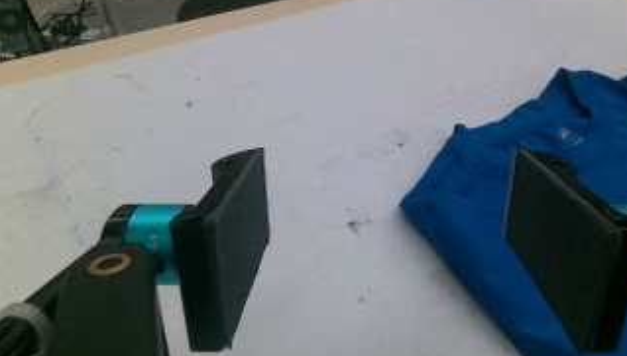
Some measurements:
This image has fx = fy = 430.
<question>Give the depth of the surface at (285, 115) relative to the camera. In cm, please. Reply in plain English.</question>
<answer>30.0 cm, roughly.</answer>
<question>Is the distance from the camera to the surface at (574, 231) greater than the distance to the surface at (38, 44)?</question>
<answer>No</answer>
<question>Estimate the camera's range to the surface at (584, 329). In cm, please. Reply in plain English.</question>
<answer>7.6 cm, roughly.</answer>
